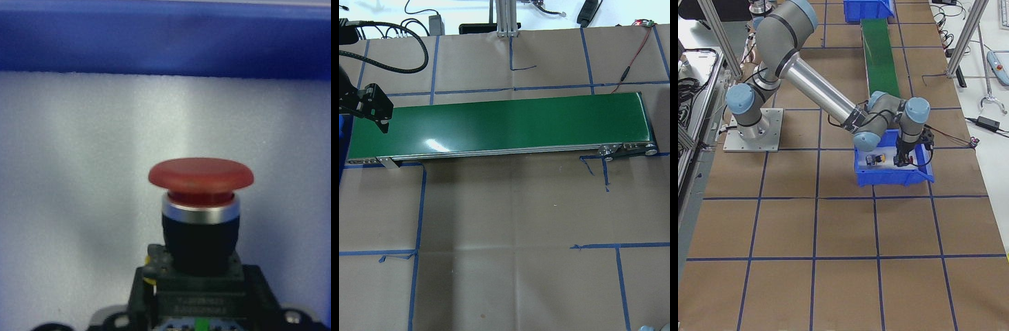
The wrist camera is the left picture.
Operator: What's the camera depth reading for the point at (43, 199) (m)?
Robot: about 0.182 m
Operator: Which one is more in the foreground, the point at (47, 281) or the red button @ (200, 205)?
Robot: the red button @ (200, 205)
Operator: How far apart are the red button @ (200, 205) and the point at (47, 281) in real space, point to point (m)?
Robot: about 0.103 m
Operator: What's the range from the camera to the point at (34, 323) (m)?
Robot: about 0.194 m
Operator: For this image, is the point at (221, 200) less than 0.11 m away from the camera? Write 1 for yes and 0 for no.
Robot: 0
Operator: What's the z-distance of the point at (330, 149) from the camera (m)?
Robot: about 0.179 m
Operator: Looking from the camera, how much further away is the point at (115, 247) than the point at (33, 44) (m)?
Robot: about 0.036 m
